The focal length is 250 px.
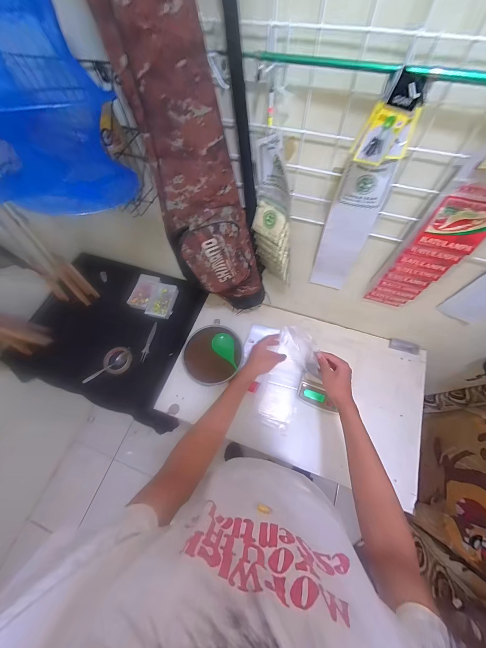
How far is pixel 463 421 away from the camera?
3.236ft

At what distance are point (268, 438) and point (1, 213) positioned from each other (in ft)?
3.393

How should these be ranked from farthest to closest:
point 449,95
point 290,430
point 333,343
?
point 333,343, point 290,430, point 449,95

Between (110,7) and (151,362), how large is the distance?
834 mm

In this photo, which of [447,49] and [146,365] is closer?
[447,49]

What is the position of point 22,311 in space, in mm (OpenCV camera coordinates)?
(-862, -50, 973)

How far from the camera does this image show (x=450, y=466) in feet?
3.250

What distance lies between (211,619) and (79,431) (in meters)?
1.568

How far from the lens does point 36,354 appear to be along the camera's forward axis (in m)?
1.041

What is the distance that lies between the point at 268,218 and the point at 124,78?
0.329 metres

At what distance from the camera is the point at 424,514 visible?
992 millimetres

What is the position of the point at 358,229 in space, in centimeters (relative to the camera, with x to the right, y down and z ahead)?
(24.3, -19.7, 51.9)

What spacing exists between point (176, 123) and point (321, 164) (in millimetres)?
259

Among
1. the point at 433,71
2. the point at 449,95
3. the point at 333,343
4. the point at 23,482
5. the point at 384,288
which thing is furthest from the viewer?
the point at 23,482

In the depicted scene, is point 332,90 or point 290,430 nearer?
point 332,90

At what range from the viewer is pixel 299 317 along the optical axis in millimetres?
959

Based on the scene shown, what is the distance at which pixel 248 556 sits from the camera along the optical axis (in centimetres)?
27.9

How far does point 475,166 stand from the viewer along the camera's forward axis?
14.32 inches

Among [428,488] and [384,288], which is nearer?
[384,288]

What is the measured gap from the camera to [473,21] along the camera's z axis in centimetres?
27.3

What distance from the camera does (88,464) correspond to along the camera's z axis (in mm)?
1424

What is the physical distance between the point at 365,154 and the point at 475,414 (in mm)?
1091

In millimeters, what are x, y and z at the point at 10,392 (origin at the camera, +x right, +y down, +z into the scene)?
(-961, 282, 1027)
